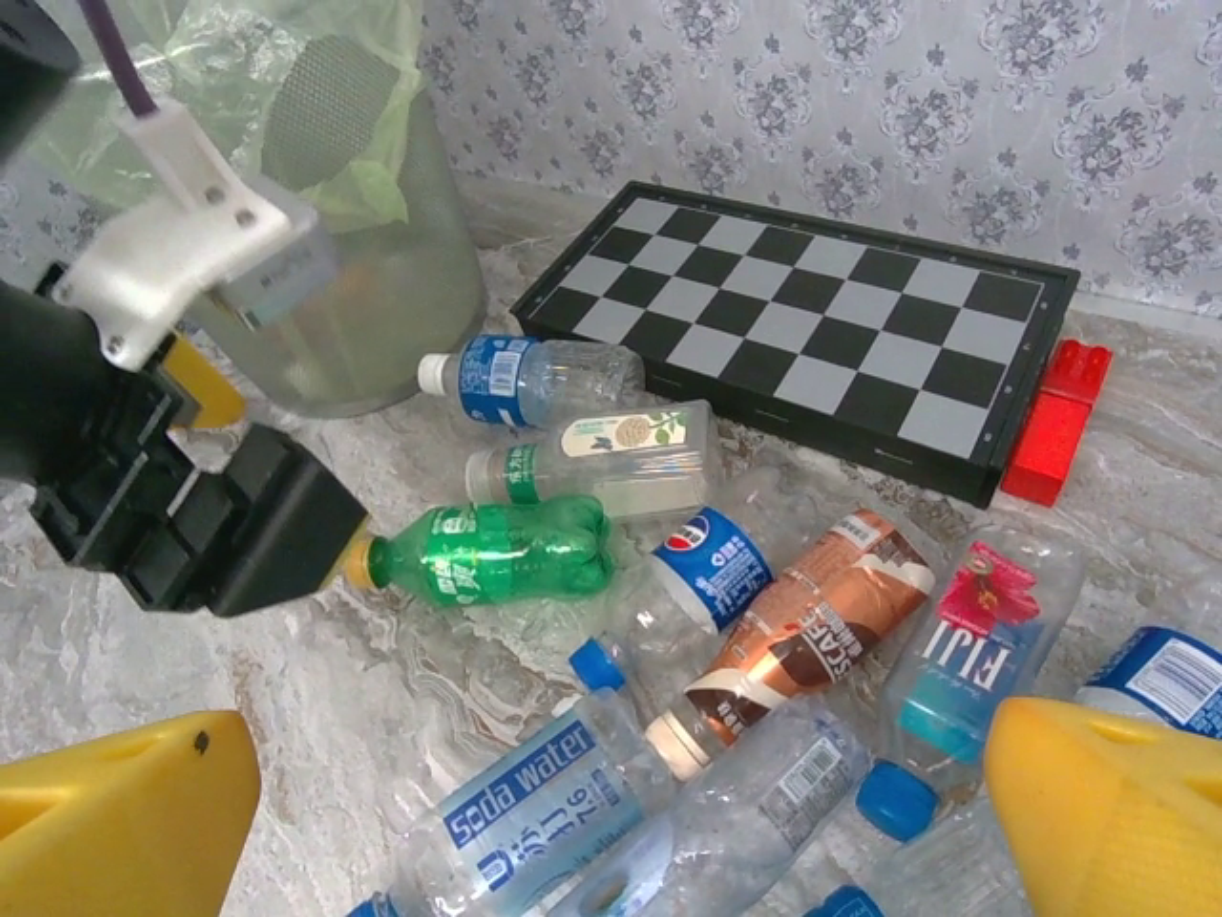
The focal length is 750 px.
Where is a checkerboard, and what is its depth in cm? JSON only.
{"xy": [888, 352], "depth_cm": 47.8}
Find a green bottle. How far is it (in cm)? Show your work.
Pixel: (464, 554)
Opposite edges: (475, 507), (482, 603)
Span in pixels = √((482 − 475)² + (603 − 507)²) = 96 px
Physical span ≈ 5.5 cm
Depth = focal length × physical span ÷ span in pixels = 750 × 5.5 ÷ 96 = 43.0 cm
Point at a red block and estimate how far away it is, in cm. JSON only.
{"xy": [1045, 449], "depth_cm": 42.6}
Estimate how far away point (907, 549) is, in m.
0.37
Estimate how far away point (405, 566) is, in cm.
43.8
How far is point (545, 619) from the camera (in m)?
0.45
